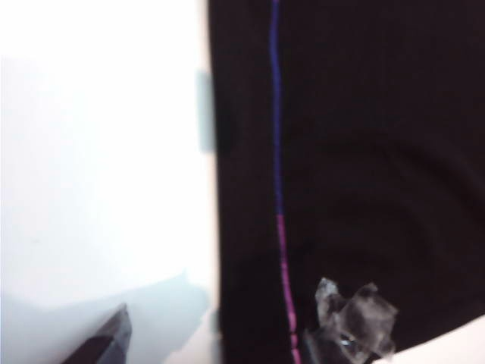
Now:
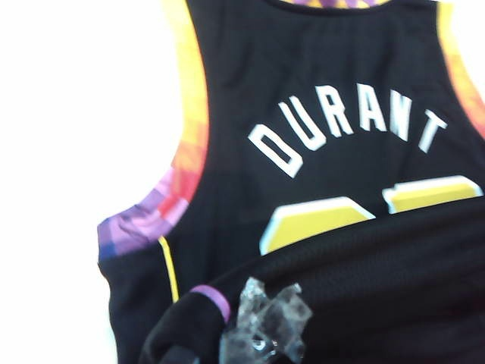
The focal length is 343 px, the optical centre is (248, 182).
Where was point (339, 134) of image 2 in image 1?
out of view
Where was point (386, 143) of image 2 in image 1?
out of view
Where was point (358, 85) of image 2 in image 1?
out of view
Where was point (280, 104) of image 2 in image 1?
out of view
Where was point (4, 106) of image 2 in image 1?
out of view
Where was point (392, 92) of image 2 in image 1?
out of view
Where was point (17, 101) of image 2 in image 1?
out of view
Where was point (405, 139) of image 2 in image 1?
out of view
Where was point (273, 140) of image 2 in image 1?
out of view
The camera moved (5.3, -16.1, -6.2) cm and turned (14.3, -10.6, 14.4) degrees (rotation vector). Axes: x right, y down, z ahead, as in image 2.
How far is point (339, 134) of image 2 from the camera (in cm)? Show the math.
In image 1: out of view, so can't triangulate
Estimated depth: about 28.8 cm
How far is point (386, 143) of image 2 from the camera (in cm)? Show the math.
In image 1: out of view, so can't triangulate
Estimated depth: about 30.1 cm
